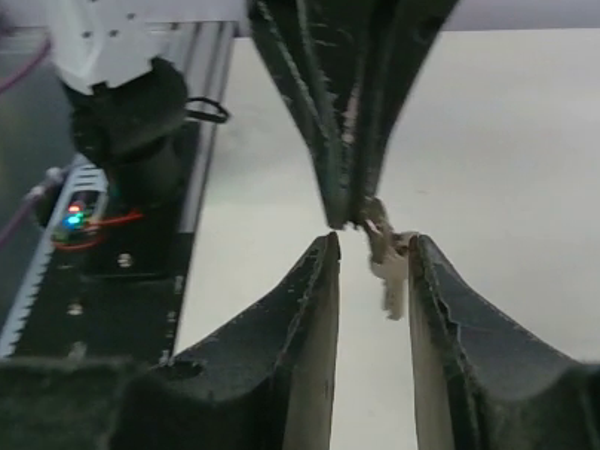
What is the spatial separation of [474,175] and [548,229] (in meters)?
0.090

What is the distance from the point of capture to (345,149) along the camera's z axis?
193mm

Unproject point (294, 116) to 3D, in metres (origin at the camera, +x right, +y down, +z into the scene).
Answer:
(-0.001, -0.037, 0.216)

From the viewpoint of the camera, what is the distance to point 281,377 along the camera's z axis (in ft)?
0.238

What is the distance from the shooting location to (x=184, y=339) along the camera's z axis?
0.509m

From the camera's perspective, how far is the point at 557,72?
70.2 cm

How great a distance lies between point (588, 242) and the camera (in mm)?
533

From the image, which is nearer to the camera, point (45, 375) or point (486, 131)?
point (45, 375)

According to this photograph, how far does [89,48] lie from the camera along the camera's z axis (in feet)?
1.514

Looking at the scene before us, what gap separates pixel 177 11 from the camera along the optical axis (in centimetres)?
82.1

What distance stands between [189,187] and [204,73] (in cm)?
19.0

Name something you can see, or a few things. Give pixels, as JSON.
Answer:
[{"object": "hanging key", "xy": [389, 274]}]

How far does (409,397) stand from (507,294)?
0.121 meters

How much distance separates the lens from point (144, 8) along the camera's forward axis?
81.8 cm

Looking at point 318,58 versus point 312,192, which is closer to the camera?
point 318,58

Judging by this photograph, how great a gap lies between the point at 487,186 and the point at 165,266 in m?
0.296

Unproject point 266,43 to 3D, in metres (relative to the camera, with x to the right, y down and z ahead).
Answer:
(-0.010, -0.059, 0.209)

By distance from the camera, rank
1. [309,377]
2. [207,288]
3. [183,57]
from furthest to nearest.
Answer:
[183,57]
[207,288]
[309,377]
